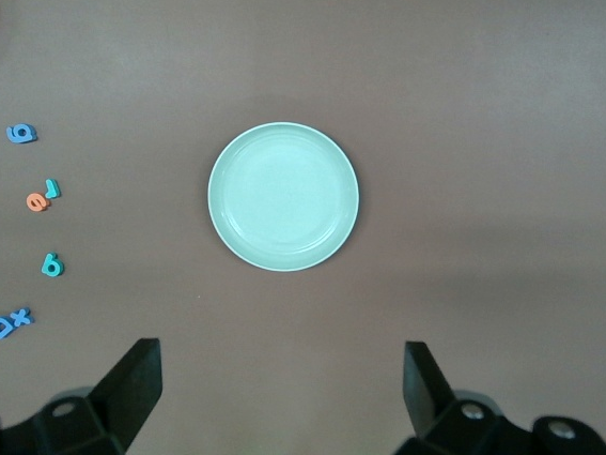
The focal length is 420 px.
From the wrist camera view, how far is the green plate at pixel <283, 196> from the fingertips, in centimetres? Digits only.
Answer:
40.7
